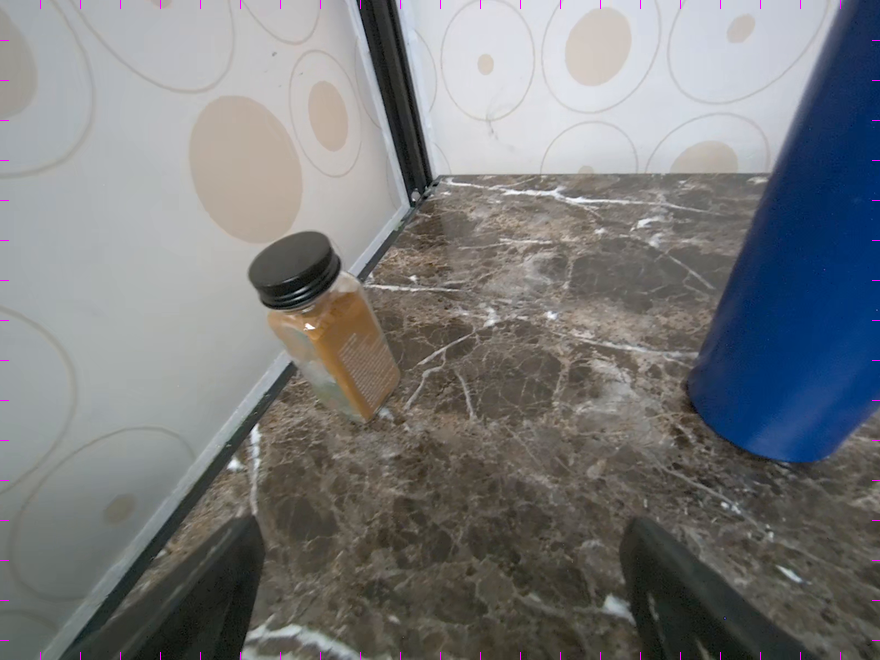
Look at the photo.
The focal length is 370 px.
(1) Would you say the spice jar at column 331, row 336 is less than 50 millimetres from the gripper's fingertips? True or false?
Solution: False
